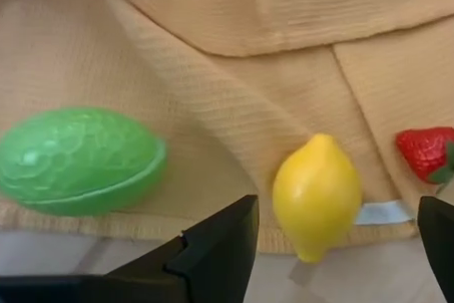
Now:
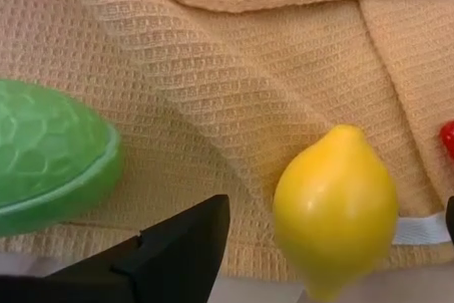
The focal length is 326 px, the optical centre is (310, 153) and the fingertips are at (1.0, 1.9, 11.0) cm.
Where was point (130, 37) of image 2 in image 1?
[176, 79]
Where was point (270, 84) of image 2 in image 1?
[269, 107]
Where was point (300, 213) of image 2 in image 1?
[292, 201]
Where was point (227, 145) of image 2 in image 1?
[239, 150]
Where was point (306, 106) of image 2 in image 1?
[295, 122]
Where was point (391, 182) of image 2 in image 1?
[357, 176]
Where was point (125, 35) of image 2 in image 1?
[173, 78]
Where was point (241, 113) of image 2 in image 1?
[249, 128]
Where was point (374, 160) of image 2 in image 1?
[344, 160]
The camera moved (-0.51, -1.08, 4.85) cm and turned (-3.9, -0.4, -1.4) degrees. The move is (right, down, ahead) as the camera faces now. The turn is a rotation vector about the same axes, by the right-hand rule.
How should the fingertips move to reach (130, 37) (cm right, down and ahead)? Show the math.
Same point in image 1: (176, 79)
Lens distortion: small
With the camera's turn undone = (176, 79) rotated by (3.9, 0.4, 1.4) degrees = (178, 52)
Shift in x = 178 − 130 = 48 px
Pixels from centre = 178 − 310 = -132 px
Depth = (focal length × move right − pixels from centre × move ahead) / shift = (326 × (-0.51) − (-132) × 4.85) / 48 = (-166.26 − (-640.2)) / 48 = 473.94 / 48 = 9.9 cm
Right of the camera = (x − centre x) × depth / focal length = (130 − 310) × 9.9 / 326 = -5.5 cm
Down from the camera = (y − centre y) × depth / focal length = (37 − 153) × 9.9 / 326 = -3.5 cm
Offset = (right, down, depth) − fingertips = (-5.5, -3.5, 9.9) − (1.0, 1.9, 11.0) = (-6.5, -5.4, -1.1) cm
Between the fingers? no
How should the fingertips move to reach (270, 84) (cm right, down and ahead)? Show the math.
Same point in image 1: (269, 107)
Lens distortion: small
With the camera's turn undone = (269, 107) rotated by (3.9, 0.4, 1.4) degrees = (272, 83)
Shift in x = 272 − 270 = 2 px, too small to triangulate
Depth by eye ≈ 11.6 cm
Right of the camera = (x − centre x) × depth / focal length = (270 − 310) × 11.6 / 326 = -1.4 cm
Down from the camera = (y − centre y) × depth / focal length = (84 − 153) × 11.6 / 326 = -2.5 cm
Offset = (right, down, depth) − fingertips = (-1.4, -2.5, 11.6) − (1.0, 1.9, 11.0) = (-2.4, -4.4, 0.6) cm
Between the fingers? no
